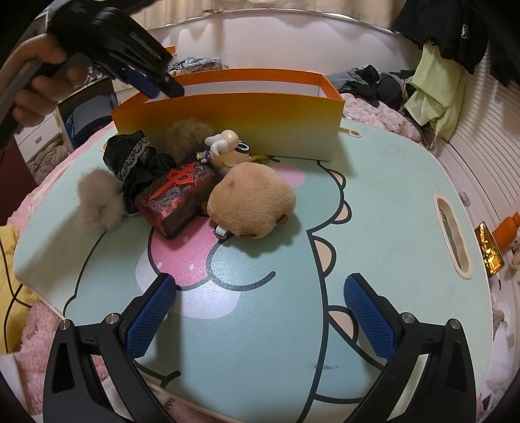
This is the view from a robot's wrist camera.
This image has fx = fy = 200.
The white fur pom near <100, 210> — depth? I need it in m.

0.115 m

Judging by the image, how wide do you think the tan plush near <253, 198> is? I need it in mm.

43 mm

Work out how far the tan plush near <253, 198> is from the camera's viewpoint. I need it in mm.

111 mm

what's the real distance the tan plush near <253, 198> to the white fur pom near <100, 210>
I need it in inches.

4.6 in

